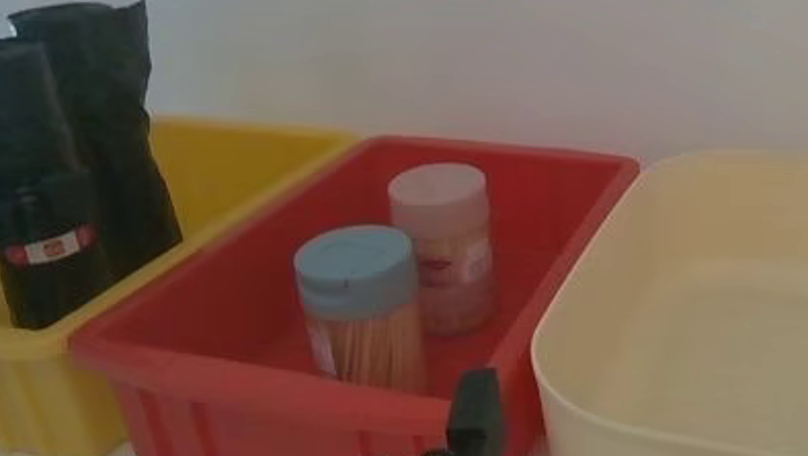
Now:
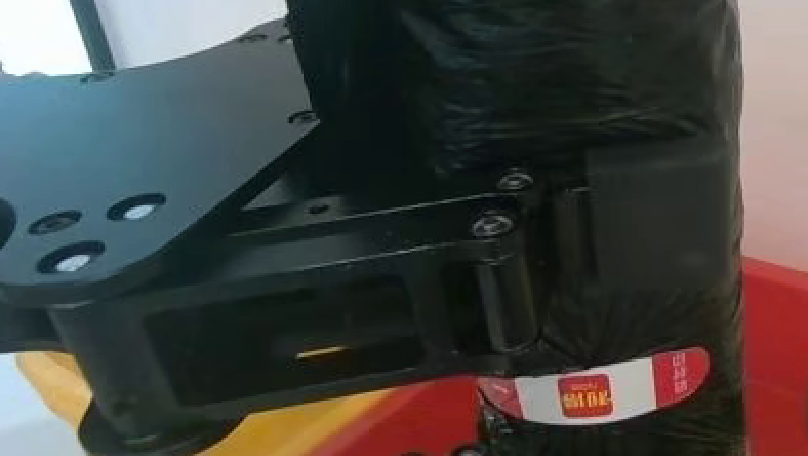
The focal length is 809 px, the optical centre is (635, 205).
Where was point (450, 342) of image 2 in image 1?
moved
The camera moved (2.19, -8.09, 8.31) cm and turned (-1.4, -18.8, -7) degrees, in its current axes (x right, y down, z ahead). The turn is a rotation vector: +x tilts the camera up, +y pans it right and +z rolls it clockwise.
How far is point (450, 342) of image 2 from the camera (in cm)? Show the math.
Match in image 1: it moved, so can't triangulate
Depth by eye ≈ 9.9 cm
